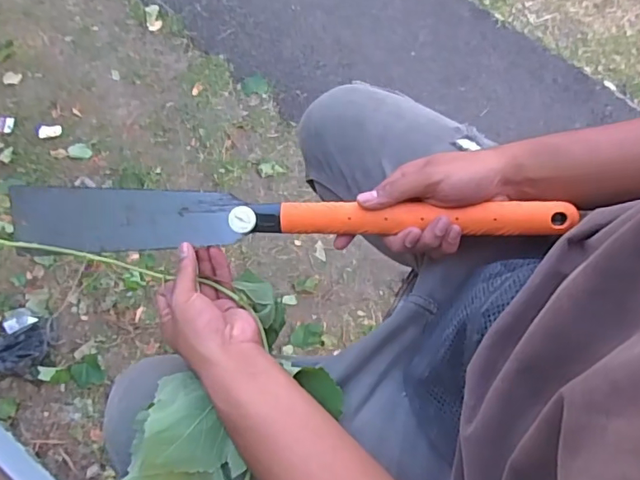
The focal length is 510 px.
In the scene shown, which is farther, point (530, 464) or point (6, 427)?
point (6, 427)

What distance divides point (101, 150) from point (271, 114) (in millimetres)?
907

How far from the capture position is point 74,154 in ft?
8.75

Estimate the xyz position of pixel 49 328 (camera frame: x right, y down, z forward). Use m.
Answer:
(-1.208, 0.396, 2.290)

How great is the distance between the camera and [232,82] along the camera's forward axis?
2744 millimetres

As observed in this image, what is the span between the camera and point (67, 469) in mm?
2034

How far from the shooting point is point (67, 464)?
204.0 centimetres

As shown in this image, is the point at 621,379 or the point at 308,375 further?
the point at 308,375

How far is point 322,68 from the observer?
268.9 cm

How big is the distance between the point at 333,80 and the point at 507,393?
2543 millimetres

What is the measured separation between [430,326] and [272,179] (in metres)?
2.09

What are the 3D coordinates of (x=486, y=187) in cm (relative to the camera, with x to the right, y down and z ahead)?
(14.8, -4.7, 45.2)

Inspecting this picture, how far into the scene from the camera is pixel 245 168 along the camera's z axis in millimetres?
2562

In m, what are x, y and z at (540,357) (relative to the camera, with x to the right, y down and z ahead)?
(0.136, 0.072, 0.312)

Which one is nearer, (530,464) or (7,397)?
(530,464)

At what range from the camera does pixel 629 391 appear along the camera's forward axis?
192mm

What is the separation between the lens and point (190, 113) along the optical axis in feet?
8.92

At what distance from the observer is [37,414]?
2.12 metres

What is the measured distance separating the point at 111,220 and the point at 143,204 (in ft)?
0.13

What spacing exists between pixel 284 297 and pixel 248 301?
1.76 meters

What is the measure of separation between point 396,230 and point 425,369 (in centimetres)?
12.6

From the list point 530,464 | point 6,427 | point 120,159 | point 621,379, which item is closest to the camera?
point 621,379

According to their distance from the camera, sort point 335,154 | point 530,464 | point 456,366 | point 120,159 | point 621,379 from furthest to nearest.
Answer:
point 120,159 > point 335,154 > point 456,366 > point 530,464 > point 621,379
